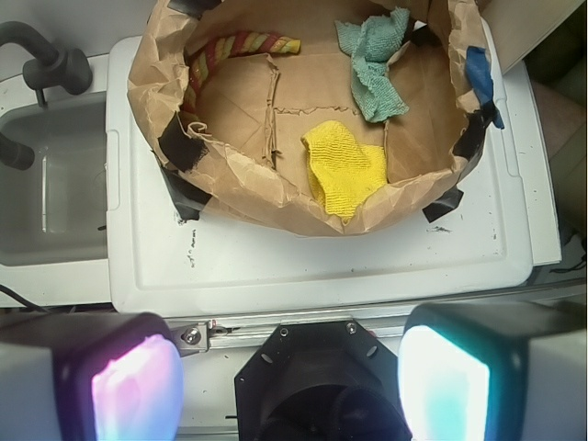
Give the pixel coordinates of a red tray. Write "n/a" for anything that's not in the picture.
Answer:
n/a
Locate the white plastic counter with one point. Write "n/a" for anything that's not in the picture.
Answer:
(313, 266)
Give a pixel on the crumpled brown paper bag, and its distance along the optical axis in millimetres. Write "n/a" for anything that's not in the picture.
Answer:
(239, 197), 177 mm
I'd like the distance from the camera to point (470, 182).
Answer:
The distance between the lens and point (470, 182) is 278 mm.
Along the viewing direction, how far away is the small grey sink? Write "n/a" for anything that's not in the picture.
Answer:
By my estimate, the small grey sink is 369 mm from the camera.
